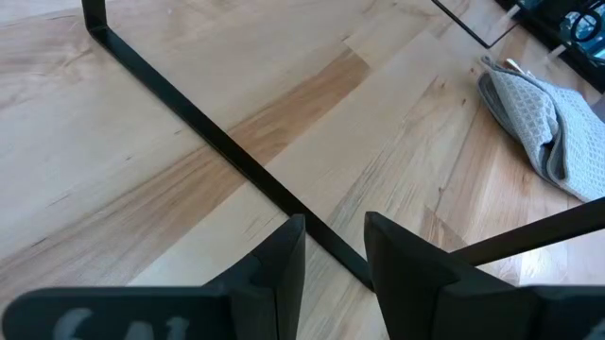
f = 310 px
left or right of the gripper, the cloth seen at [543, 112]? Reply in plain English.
Looks like right.
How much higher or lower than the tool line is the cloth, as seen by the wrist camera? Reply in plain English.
Looks like 0.012 meters up.
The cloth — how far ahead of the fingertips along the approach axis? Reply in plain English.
0.188 meters forward.
